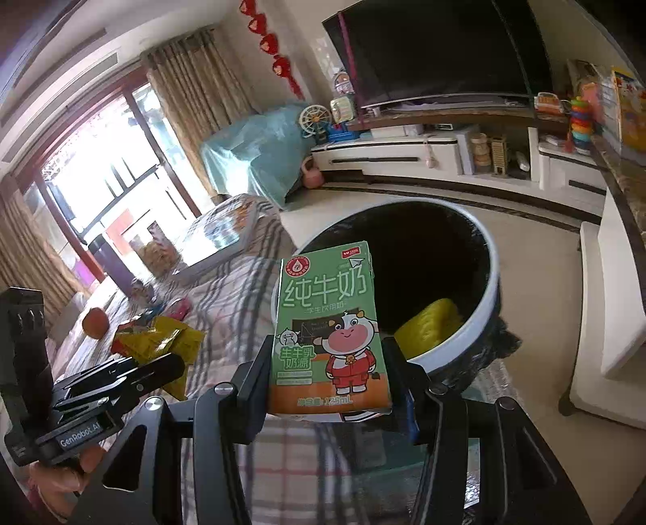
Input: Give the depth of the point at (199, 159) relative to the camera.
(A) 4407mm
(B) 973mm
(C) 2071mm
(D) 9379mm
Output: (C)
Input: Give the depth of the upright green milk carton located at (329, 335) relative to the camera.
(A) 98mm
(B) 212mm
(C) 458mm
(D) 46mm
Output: (A)
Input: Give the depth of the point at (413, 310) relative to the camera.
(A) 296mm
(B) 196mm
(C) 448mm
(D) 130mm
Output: (A)
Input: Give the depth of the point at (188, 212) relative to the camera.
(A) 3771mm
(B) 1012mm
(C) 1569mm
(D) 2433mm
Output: (D)
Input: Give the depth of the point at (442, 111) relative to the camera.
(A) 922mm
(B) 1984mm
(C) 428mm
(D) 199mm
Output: (A)
